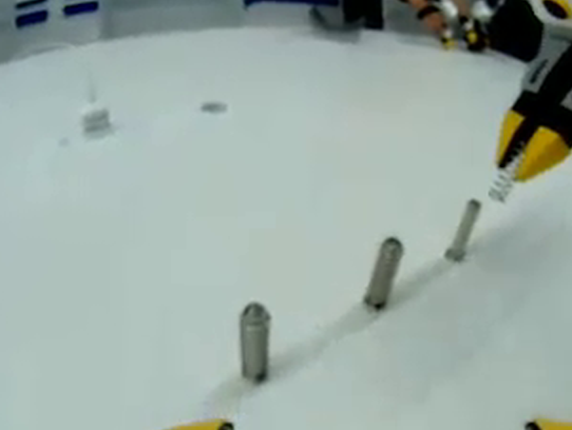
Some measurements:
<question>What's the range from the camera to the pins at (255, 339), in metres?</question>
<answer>Roughly 0.20 m from the viewpoint.</answer>
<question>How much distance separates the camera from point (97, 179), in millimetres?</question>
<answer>Its depth is about 382 mm.</answer>
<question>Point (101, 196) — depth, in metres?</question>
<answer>0.36 m, roughly.</answer>
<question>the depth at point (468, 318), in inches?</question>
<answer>Roughly 11 in.</answer>
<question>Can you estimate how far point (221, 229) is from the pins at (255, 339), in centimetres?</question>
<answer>Approximately 15 cm.</answer>
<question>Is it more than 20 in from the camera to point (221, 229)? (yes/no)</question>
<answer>no</answer>
